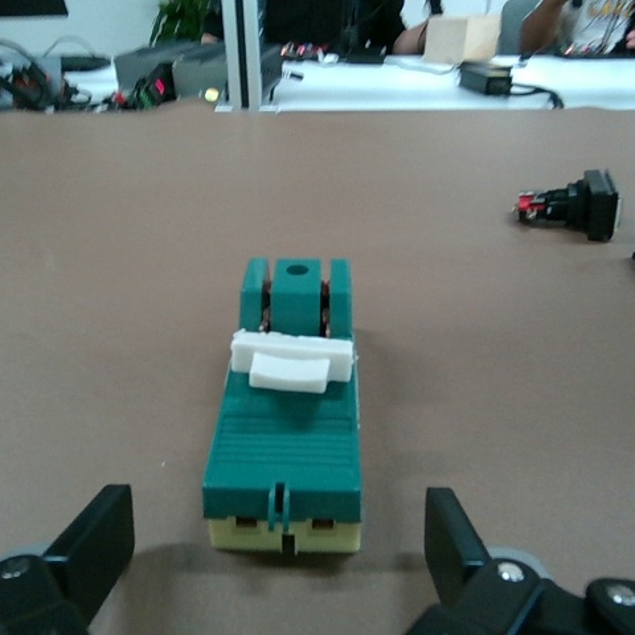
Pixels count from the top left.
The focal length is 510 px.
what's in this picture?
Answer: a green switch with a white handle sits on a brown tabletop in front of two black gripper fingers, with a small black part off to the right and people at a cluttered desk in the background.
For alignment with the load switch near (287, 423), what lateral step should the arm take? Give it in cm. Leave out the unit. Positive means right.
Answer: 0.3
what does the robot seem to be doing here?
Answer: probably reaching to operate or grab something on the table
